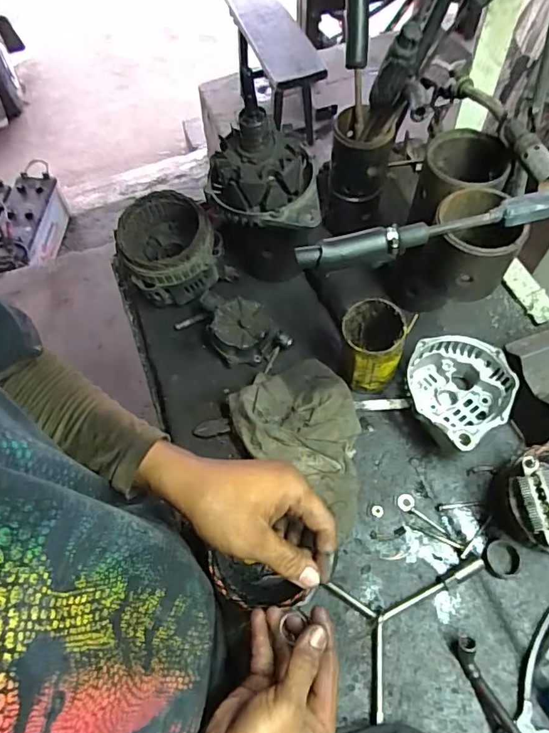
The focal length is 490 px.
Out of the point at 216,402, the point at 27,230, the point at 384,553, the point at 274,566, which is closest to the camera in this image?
the point at 274,566

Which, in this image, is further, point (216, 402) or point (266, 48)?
point (266, 48)

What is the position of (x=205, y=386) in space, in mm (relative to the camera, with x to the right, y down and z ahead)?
(-98, 29, 689)

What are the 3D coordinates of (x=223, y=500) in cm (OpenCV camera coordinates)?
(-3.8, 9.8, 35.2)

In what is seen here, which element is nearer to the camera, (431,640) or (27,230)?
(431,640)

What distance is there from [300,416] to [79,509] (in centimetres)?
36.4

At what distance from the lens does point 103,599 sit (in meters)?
0.306

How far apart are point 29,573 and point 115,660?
102 mm

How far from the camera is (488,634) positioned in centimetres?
51.5

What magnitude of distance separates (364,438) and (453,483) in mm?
120

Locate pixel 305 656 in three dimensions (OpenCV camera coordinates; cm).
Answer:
(2.5, 23.2, 37.9)

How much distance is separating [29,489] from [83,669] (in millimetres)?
116

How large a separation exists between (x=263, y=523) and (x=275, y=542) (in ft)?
0.056

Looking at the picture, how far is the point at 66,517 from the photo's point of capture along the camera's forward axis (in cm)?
26.7

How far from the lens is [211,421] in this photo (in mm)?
644

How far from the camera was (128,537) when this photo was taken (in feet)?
1.016

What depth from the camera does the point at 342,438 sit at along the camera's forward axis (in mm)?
611

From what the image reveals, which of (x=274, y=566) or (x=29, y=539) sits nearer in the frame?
(x=29, y=539)

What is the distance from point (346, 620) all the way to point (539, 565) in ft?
0.747

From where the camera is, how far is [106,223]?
237.9 centimetres

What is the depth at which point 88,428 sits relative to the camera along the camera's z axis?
387mm

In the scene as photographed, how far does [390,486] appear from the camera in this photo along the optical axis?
0.595 metres

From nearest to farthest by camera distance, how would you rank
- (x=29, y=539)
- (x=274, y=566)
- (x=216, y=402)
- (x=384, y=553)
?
(x=29, y=539) → (x=274, y=566) → (x=384, y=553) → (x=216, y=402)
